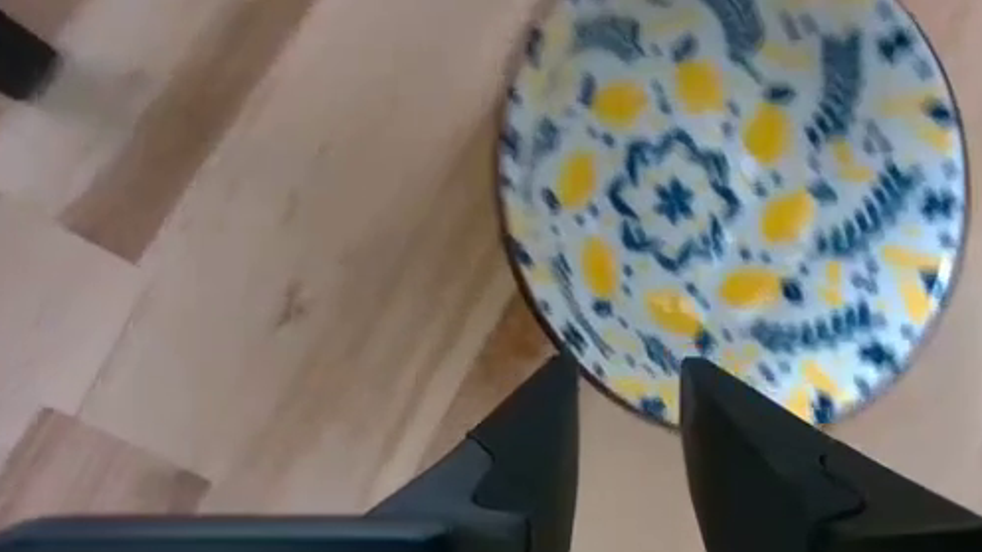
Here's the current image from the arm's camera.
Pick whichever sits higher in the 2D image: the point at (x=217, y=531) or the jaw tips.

The jaw tips.

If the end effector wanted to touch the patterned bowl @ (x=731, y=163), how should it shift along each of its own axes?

34 millimetres right / 23 millimetres up / 92 millimetres forward.

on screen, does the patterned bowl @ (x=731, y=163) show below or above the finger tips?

Above.

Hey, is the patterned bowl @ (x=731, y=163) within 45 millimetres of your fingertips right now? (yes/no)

No.

